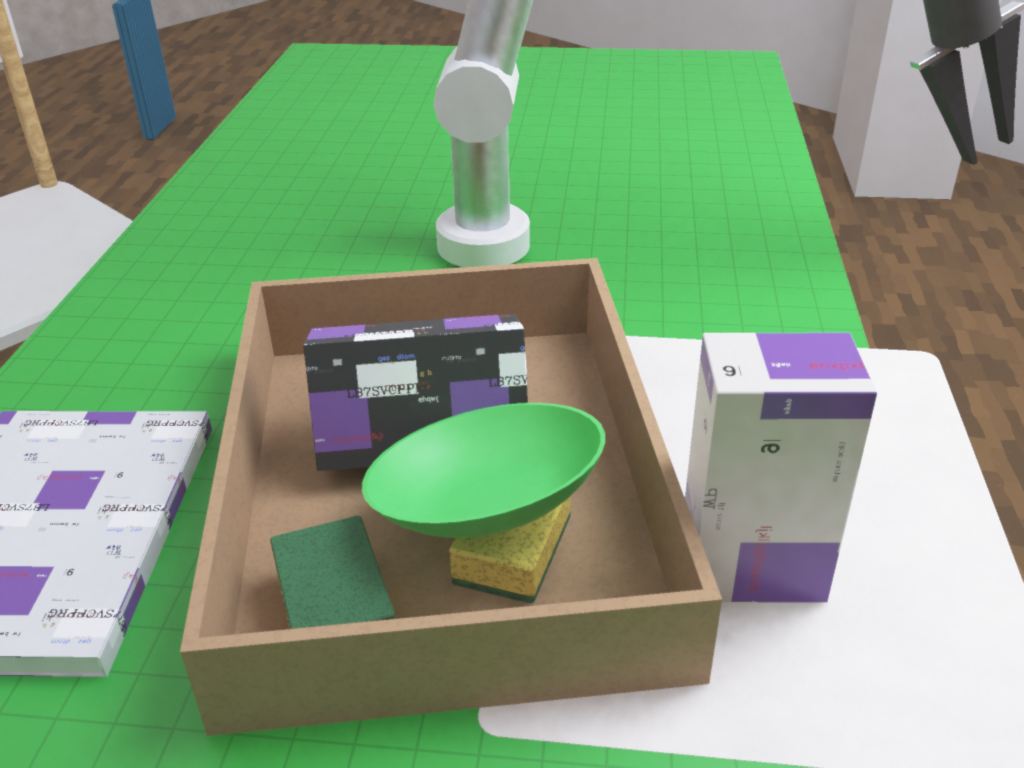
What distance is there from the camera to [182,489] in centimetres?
76.2

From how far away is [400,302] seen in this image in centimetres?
89.1

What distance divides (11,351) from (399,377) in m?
1.73

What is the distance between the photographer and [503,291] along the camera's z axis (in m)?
0.90

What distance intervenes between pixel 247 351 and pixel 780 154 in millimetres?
758

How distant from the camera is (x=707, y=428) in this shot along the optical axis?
603mm

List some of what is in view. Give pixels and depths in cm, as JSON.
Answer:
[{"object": "book", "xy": [84, 528], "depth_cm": 71.1}, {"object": "bowl", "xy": [485, 469], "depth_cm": 72.4}]

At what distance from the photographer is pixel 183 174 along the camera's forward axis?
1240 mm

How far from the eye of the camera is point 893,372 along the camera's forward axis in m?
0.88

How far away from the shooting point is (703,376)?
2.025ft

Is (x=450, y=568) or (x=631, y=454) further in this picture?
(x=631, y=454)

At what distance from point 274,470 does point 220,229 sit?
434 mm

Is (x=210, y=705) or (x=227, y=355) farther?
(x=227, y=355)

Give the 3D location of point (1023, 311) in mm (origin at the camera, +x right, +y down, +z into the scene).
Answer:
(1111, -157, 2210)

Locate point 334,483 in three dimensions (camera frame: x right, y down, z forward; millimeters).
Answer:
(-134, 75, 769)

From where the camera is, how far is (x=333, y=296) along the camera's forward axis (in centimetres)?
88.1

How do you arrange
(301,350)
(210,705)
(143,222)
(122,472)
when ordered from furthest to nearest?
(143,222), (301,350), (122,472), (210,705)

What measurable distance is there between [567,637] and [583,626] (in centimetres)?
1.2
